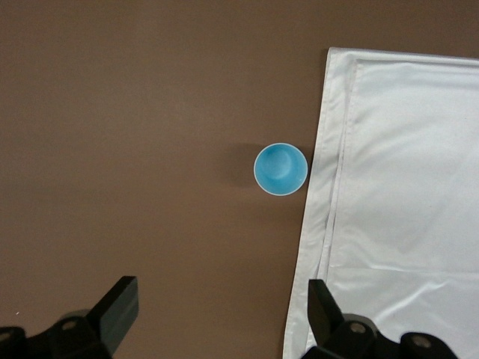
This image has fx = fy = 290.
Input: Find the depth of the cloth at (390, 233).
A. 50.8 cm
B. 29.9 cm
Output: A
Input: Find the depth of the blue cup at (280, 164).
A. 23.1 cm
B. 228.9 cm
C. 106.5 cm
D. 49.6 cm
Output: D
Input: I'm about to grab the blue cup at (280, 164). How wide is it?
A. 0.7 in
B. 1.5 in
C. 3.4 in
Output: C
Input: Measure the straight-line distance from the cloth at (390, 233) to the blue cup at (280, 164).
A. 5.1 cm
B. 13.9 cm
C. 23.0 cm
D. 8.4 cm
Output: C
